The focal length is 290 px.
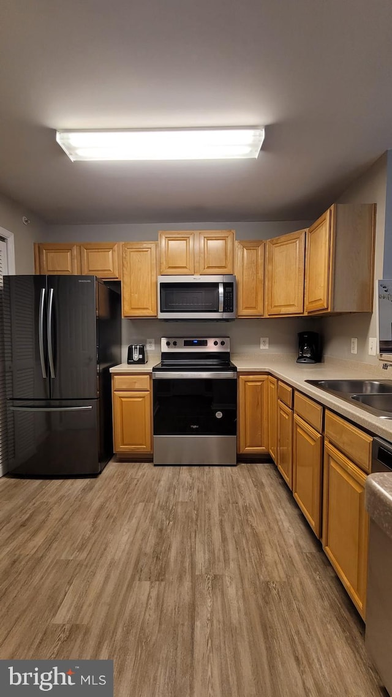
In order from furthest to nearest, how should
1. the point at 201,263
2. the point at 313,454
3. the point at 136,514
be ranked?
the point at 201,263 → the point at 136,514 → the point at 313,454

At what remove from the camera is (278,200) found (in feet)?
8.77

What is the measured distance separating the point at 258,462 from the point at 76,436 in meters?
1.66

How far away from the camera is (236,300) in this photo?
114 inches

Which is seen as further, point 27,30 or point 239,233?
point 239,233

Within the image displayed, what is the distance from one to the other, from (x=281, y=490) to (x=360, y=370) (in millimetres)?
1104

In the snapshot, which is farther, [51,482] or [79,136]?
[51,482]

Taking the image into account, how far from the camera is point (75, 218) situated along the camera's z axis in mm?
3121

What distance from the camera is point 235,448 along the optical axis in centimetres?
266

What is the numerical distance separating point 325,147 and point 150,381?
2.19 meters

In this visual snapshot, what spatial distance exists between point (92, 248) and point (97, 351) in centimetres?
114

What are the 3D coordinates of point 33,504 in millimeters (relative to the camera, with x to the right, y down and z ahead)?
(-1168, 1124, 2098)

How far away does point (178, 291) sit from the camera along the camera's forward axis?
2.81 meters

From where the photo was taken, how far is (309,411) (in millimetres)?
1694

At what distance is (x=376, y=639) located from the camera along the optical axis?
0.84 metres

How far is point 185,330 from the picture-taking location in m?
3.23

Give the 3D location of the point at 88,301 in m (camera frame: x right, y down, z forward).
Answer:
(-0.90, -0.40, 2.44)

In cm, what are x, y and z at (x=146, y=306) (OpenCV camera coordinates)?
(-49, -42, 291)

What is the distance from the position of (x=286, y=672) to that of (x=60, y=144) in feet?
9.06

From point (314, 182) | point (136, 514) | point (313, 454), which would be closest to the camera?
point (313, 454)

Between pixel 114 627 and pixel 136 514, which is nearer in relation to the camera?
pixel 114 627

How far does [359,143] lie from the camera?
1.84 metres

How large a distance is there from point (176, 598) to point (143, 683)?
339 mm
